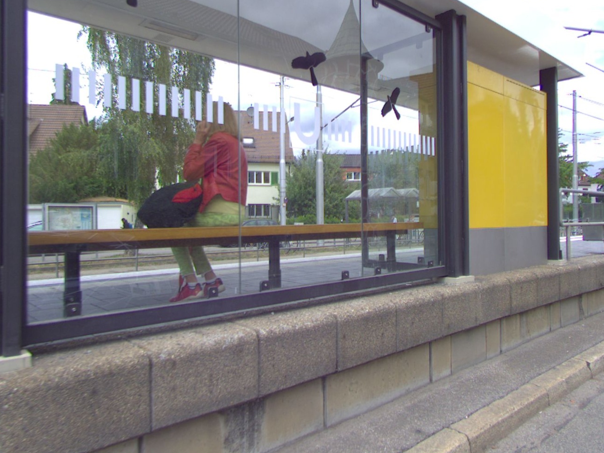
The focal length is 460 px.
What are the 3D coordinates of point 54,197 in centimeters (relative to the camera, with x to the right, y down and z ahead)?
(-113, -13, 205)

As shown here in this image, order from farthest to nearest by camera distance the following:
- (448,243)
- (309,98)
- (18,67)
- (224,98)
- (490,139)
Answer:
(490,139) → (448,243) → (309,98) → (224,98) → (18,67)

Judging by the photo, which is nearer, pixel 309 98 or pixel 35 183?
pixel 35 183

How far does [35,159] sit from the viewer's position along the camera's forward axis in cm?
179

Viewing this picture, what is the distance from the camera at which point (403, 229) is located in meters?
4.04

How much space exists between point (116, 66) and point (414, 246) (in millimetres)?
2769

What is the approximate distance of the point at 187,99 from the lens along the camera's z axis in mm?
2315

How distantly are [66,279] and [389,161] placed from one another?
3.26 m

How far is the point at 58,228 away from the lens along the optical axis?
2328mm

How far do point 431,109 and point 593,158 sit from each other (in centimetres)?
5295

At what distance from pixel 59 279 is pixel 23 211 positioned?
8.99 feet

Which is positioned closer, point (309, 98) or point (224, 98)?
point (224, 98)

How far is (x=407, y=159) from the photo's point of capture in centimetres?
444

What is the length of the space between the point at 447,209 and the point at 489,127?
120 centimetres

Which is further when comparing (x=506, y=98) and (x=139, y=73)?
(x=506, y=98)

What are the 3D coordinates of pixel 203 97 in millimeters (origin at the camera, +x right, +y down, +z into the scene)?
(-532, -667, 2436)

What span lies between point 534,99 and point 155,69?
471 centimetres

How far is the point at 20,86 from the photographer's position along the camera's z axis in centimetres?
175

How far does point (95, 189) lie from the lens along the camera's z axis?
6.71 ft

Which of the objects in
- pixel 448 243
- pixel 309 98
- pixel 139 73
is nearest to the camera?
pixel 139 73

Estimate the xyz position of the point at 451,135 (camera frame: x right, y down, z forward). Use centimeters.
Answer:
(132, -78, 412)

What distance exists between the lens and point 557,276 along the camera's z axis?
16.9ft

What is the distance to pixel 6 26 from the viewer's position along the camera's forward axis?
1.71 metres
